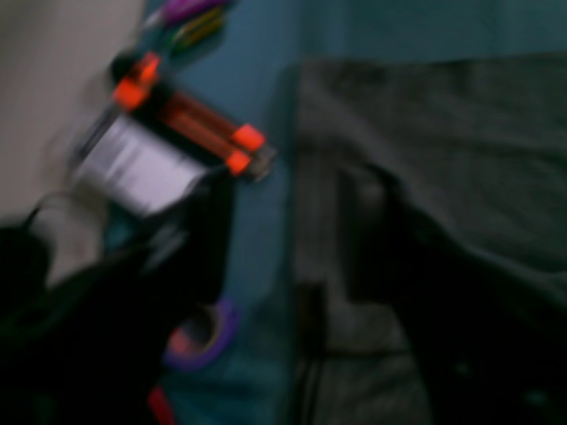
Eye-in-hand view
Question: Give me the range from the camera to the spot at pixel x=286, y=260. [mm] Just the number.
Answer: 232

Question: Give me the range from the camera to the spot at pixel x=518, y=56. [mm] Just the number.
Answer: 240

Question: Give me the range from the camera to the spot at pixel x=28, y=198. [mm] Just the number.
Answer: 274

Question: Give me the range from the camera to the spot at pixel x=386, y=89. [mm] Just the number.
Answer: 248

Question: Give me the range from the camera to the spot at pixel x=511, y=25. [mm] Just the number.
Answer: 246

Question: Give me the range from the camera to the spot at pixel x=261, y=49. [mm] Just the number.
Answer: 271

